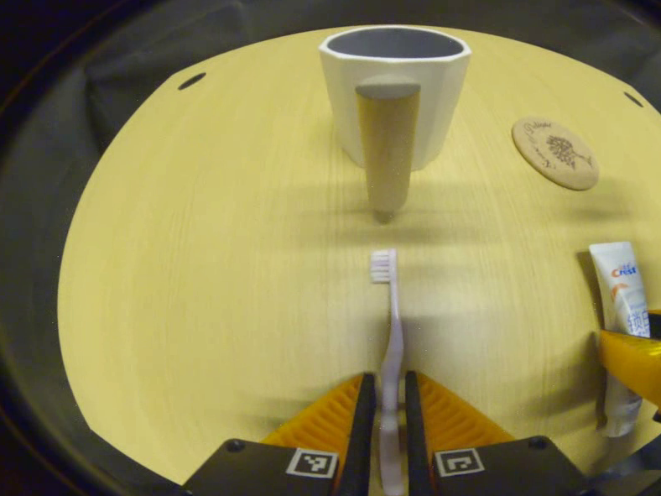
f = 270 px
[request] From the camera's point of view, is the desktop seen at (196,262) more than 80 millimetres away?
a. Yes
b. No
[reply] a. Yes
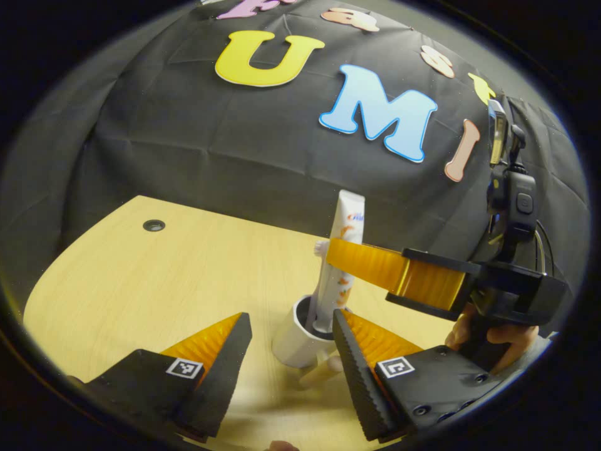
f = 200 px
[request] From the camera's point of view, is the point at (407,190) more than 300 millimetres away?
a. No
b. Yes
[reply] b. Yes
